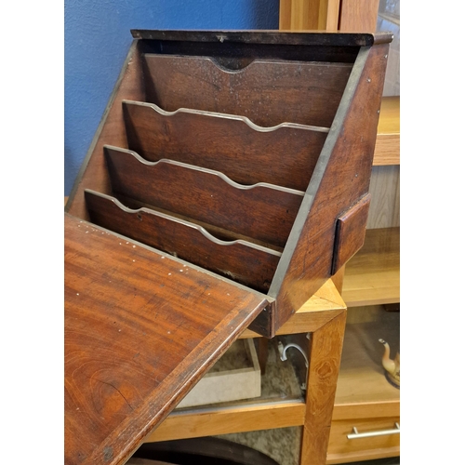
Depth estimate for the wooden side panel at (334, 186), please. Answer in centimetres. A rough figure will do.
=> I'd say 85 centimetres.
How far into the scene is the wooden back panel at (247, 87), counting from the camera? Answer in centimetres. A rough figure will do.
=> Maybe 91 centimetres.
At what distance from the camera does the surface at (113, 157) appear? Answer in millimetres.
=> Roughly 998 millimetres.
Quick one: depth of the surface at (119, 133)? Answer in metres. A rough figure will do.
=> It's about 1.01 metres away.
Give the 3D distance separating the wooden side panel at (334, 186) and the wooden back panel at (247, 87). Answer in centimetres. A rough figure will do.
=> My estimate is 19 centimetres.
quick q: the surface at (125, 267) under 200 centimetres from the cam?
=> yes
